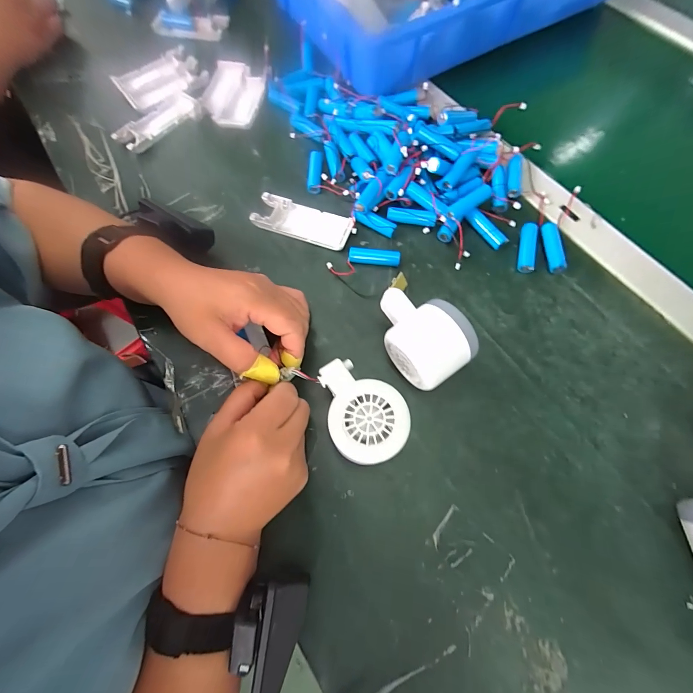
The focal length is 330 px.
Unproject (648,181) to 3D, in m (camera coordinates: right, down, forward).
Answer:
(0.502, -0.274, 0.553)

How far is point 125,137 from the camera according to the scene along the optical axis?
401 millimetres

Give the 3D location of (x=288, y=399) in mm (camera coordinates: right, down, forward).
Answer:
(-42, 39, 243)

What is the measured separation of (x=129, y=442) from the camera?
254mm

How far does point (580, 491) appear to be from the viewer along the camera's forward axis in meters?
0.260

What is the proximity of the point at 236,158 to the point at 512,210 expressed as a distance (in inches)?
12.51

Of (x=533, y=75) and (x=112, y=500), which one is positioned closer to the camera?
(x=112, y=500)

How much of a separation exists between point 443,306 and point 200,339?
0.189 metres

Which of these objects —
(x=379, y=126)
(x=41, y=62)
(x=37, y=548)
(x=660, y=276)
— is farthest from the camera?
(x=41, y=62)

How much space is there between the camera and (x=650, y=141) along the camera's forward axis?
0.506m

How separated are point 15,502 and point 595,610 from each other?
1.221ft

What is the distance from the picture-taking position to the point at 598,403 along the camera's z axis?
0.282 metres

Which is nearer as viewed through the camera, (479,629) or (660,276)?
(479,629)

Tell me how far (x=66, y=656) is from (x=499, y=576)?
0.262 meters

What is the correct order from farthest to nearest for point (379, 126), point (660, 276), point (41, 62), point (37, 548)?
1. point (41, 62)
2. point (379, 126)
3. point (660, 276)
4. point (37, 548)

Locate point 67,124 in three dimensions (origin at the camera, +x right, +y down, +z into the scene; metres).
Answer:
(-0.363, -0.289, 0.433)

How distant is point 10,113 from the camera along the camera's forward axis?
0.443 metres

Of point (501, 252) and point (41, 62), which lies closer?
point (501, 252)

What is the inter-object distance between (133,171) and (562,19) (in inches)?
23.89

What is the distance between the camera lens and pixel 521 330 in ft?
1.008

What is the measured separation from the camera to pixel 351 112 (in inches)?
15.11

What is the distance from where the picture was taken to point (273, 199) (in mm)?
360

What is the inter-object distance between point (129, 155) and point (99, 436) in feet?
1.283
